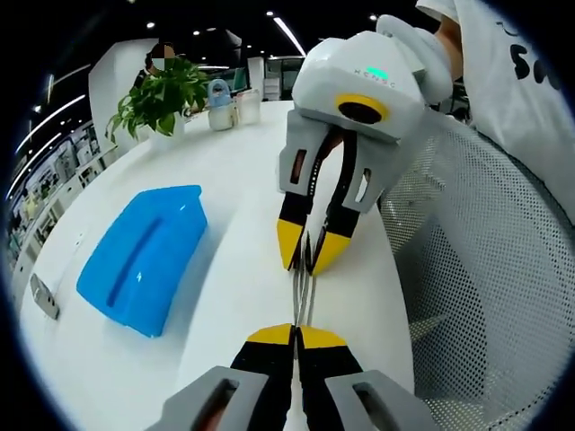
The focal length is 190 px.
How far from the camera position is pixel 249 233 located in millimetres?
214

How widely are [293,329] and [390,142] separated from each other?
144 millimetres

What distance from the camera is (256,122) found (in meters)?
0.60

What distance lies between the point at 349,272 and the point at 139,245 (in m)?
0.27

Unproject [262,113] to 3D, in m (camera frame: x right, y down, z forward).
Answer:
(-0.174, -0.591, 0.802)

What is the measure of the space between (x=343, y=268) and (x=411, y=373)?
4.83 inches

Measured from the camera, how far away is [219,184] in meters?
0.30

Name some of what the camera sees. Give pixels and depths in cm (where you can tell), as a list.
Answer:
- tweezers (301,287): 16.5 cm
- mesh chair (467,270)

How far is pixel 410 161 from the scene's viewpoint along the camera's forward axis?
0.781ft

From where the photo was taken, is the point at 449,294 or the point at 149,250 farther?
the point at 149,250

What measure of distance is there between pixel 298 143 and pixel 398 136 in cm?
7.0

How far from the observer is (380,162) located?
12.4 centimetres

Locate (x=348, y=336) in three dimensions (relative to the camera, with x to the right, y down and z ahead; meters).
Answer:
(0.040, 0.084, 0.132)

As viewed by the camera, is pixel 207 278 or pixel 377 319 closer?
pixel 377 319

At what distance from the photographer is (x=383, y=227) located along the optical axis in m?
0.22

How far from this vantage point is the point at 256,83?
459.4 centimetres

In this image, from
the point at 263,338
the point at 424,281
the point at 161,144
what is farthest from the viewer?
the point at 161,144

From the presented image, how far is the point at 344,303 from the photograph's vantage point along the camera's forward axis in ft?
0.50
